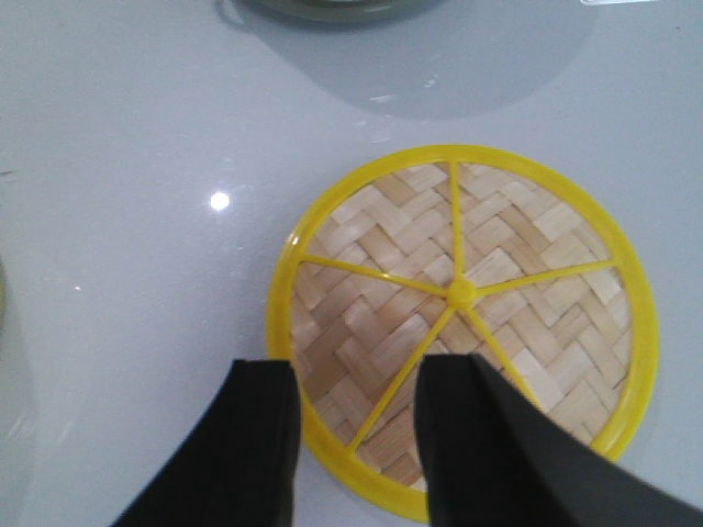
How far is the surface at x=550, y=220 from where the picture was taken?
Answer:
~318 millimetres.
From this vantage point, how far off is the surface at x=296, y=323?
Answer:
~308 millimetres.
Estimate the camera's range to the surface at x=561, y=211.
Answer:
~322 millimetres.
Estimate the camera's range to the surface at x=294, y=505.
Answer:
~294 millimetres.
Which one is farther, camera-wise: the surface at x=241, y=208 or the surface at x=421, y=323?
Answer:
The surface at x=241, y=208.
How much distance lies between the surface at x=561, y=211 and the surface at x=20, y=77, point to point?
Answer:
~403 millimetres.
